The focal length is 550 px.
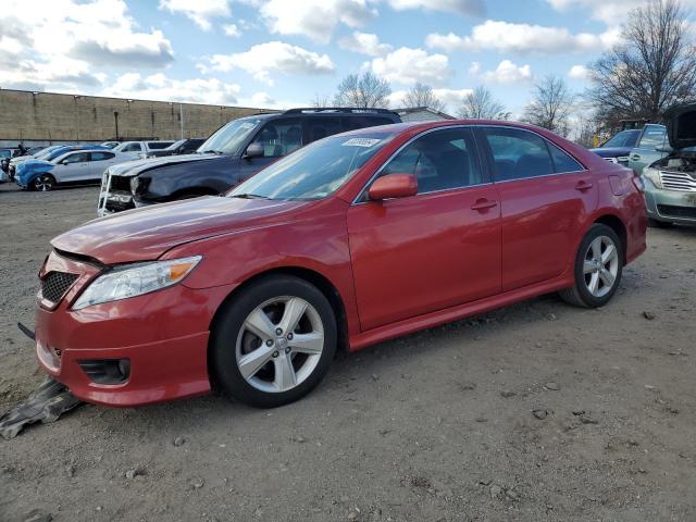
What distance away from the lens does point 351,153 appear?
12.6ft

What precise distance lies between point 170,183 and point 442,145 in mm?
4055

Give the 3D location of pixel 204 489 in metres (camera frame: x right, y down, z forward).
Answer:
(-0.63, 1.01, 2.44)

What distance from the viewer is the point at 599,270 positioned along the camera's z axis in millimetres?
4688

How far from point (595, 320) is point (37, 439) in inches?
156

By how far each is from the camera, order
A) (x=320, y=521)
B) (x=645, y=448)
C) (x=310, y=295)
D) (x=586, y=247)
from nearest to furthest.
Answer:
(x=320, y=521) → (x=645, y=448) → (x=310, y=295) → (x=586, y=247)

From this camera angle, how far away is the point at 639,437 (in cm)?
272

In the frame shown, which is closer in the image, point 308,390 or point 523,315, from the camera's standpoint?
point 308,390

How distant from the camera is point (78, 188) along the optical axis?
21.2 metres

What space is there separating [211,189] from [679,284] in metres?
5.42

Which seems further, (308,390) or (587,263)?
(587,263)

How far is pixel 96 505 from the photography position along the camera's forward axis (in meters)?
2.36

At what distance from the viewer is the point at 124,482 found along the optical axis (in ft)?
8.27

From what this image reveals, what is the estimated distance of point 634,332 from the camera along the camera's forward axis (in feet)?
13.7

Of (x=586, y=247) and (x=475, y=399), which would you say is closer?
(x=475, y=399)

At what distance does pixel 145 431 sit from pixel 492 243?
2536 millimetres

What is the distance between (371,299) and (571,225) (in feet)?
6.54

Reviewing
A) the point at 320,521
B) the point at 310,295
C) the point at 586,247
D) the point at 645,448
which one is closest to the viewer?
the point at 320,521

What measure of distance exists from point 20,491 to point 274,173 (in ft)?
8.64

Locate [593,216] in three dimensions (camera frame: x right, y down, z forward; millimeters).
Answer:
(2021, -363, 4539)

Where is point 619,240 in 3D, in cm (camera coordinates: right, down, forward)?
(238, -18, 484)

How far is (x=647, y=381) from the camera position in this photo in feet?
10.9

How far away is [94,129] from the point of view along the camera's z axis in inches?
2749
